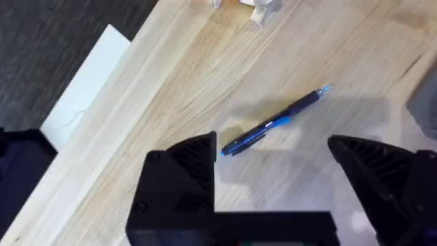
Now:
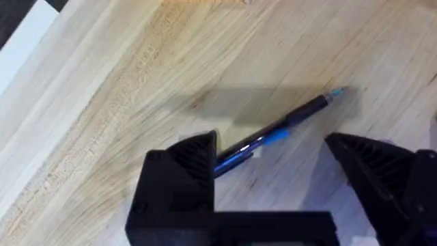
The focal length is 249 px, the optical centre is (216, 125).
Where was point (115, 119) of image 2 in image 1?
[169, 113]
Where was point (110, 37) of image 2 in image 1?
[165, 56]
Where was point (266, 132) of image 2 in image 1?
[274, 119]
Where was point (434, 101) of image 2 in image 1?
[404, 92]
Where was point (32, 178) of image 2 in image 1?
[114, 154]
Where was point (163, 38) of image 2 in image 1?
[201, 55]
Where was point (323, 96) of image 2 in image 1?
[315, 91]
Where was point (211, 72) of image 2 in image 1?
[235, 77]
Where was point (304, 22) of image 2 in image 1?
[303, 37]
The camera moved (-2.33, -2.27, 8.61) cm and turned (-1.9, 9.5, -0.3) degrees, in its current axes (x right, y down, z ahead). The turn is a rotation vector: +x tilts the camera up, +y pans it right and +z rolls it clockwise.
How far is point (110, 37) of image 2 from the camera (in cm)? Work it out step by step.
Same point in image 1: (165, 56)
Lens distortion: small
With the camera's turn undone = (165, 56) rotated by (1.9, -9.5, 0.3) degrees = (120, 43)
Parallax in x = 120 - 110 = 10 px
Pixels from centre = 120 - 216 = -96 px
Depth = (focal length * move right - pixels from centre * move ahead) / parallax = (249 * (-2.33) - (-96) * 8.61) / 10 = (-580.17 - (-826.56)) / 10 = 246.39 / 10 = 24.6 cm
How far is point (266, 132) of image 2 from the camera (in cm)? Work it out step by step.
Same point in image 1: (274, 119)
Lens distortion: small
With the camera's turn undone = (274, 119) rotated by (1.9, -9.5, 0.3) degrees = (232, 111)
Parallax in x = 232 - 266 = -34 px
Pixels from centre = 232 - 216 = 16 px
Depth = (focal length * move right - pixels from centre * move ahead) / parallax = (249 * (-2.33) - 16 * 8.61) / (-34) = (-580.17 - 137.76) / (-34) = -717.93 / (-34) = 21.1 cm
